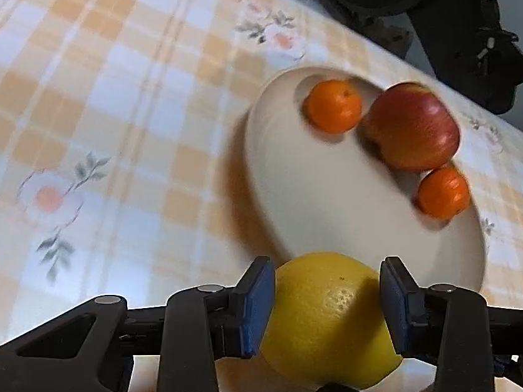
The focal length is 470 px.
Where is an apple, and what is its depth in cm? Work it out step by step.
Position in the image: (413, 131)
Edges: (382, 92), (440, 166)
Apparent size = √((440 − 382)² + (166 − 92)²) = 94 px
Real size ≈ 6.7 cm
Depth = focal length × real size ÷ apparent size = 470 × 6.7 ÷ 94 = 33.5 cm
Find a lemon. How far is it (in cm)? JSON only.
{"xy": [326, 331], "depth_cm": 14.6}
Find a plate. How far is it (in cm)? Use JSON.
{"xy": [322, 193], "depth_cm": 29.4}
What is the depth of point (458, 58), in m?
1.27
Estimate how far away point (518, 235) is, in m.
0.43
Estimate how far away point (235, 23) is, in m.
0.34
